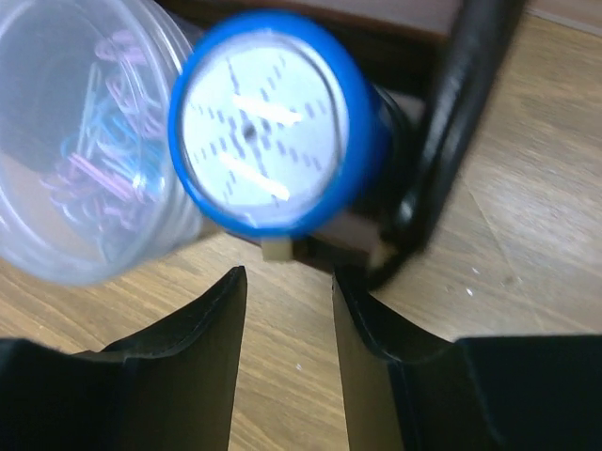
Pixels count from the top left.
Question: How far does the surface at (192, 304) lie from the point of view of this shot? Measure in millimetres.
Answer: 105 millimetres.

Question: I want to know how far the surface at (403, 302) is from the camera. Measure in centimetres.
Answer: 19.3 centimetres.

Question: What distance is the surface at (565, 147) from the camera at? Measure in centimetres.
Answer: 16.4 centimetres.

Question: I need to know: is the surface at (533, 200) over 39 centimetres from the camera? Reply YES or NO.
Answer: NO.

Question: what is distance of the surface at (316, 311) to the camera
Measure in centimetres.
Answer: 20.7 centimetres.

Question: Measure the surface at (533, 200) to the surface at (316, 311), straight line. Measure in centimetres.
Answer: 12.2 centimetres.

